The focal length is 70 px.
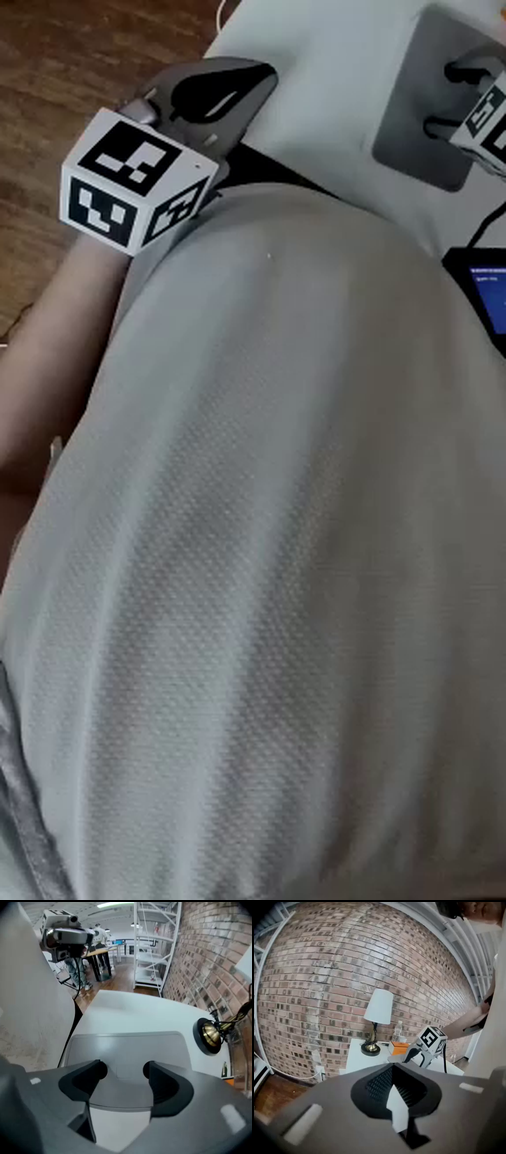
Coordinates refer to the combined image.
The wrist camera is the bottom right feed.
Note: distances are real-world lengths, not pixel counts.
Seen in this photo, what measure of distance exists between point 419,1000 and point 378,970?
0.545 meters

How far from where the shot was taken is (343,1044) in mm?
680

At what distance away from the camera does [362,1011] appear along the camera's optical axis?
648 millimetres

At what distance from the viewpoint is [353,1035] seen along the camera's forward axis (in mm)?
678

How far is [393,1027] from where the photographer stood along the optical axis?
749 mm

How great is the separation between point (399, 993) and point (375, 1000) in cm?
33.2

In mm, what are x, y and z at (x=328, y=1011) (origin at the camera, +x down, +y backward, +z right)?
(-134, -587, -448)

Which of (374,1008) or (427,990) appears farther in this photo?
(427,990)

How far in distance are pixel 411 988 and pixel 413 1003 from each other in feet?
0.537

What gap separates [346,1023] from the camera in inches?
25.34

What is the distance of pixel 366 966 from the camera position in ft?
1.811

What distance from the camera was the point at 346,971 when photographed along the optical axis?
53.2 cm

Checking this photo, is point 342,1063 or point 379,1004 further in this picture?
point 342,1063

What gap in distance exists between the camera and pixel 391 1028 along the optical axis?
0.745 m

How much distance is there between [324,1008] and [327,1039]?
0.278 metres

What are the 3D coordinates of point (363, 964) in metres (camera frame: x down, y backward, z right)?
(-0.561, -0.541, -0.166)
